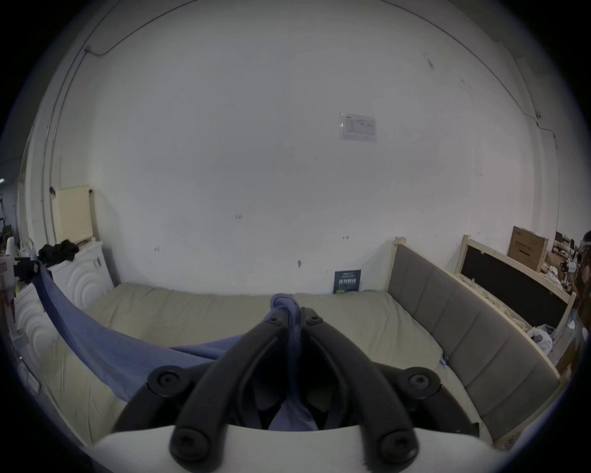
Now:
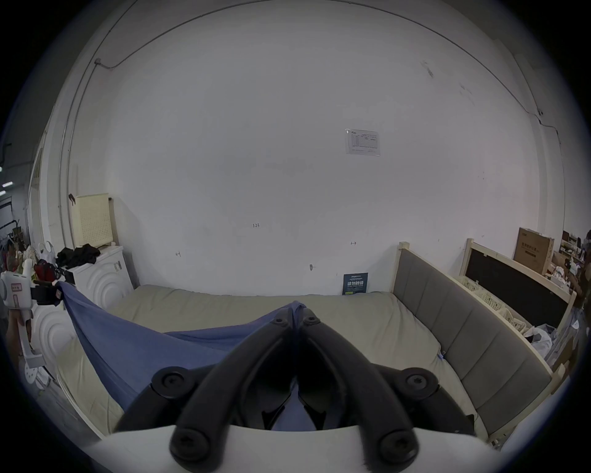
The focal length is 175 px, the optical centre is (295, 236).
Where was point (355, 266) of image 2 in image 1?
[347, 263]
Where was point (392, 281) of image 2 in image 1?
[387, 279]
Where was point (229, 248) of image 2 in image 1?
[210, 242]
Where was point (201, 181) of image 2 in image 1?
[181, 169]
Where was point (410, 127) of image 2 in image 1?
[408, 116]
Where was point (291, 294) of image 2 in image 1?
[278, 292]
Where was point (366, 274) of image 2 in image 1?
[358, 272]
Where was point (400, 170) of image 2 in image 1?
[397, 160]
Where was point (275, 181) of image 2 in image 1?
[261, 168]
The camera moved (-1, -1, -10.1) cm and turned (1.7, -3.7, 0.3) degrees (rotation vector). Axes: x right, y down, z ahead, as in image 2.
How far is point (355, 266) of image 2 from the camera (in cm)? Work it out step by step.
In image 1: (347, 263)
Lens distortion: small
Corrected for the turn = (347, 263) rotated by (-1.7, 3.7, -0.3) degrees = (360, 269)
Parallax in x = 360 - 355 = 5 px, too small to triangulate
Depth by eye ≈ 112.0 cm
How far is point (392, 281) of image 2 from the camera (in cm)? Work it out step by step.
In image 1: (387, 279)
Lens distortion: too large to triangulate
Depth by eye ≈ 108.6 cm
